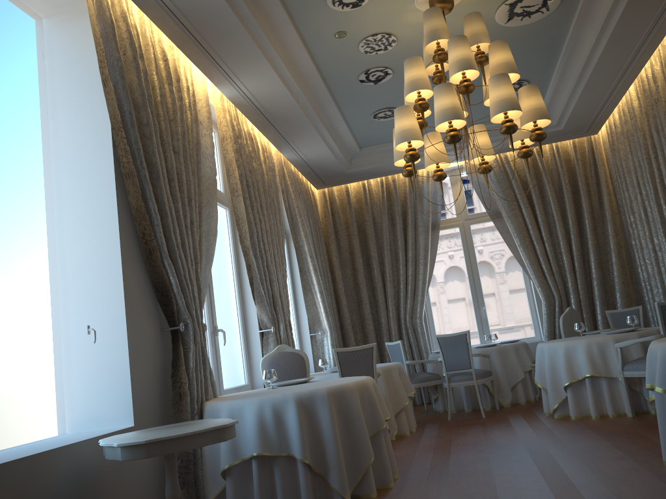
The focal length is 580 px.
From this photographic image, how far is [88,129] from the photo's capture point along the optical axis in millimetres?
4450

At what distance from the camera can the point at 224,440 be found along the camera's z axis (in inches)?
128

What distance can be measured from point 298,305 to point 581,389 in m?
4.47

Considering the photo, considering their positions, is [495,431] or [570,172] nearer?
[495,431]

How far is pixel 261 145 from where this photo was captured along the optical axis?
7.92 m

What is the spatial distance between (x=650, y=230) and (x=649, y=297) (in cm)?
110

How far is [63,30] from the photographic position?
182 inches

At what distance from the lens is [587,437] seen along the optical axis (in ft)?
17.1

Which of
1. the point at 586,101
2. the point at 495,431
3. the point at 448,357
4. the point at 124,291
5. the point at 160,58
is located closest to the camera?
the point at 124,291

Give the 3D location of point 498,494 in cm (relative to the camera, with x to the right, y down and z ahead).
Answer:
(110, 163, 383)

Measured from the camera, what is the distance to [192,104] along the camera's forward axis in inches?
230

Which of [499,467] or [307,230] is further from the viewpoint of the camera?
[307,230]

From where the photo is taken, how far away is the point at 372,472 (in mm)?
4264

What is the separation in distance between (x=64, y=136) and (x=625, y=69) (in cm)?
661

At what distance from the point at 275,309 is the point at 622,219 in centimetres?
622

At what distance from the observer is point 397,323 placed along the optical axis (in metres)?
10.1

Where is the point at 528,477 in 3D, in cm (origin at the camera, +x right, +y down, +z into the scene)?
(140, 164, 413)

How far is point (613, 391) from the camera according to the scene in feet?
20.1

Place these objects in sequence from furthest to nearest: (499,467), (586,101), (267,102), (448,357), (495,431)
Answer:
(586,101) > (448,357) > (267,102) > (495,431) > (499,467)

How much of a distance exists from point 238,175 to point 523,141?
10.1ft

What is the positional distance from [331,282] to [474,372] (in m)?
3.44

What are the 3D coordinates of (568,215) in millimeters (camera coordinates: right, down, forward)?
(3955, -574, 9701)

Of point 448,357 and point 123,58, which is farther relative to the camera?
point 448,357
